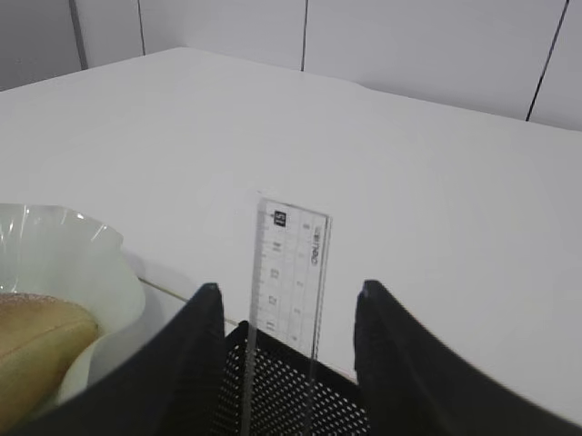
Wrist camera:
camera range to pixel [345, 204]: 45.2 cm
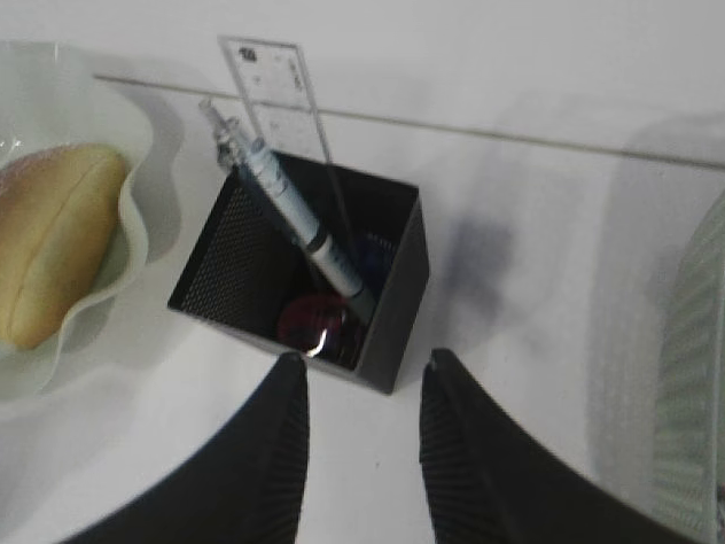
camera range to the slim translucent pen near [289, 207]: 20.9 cm
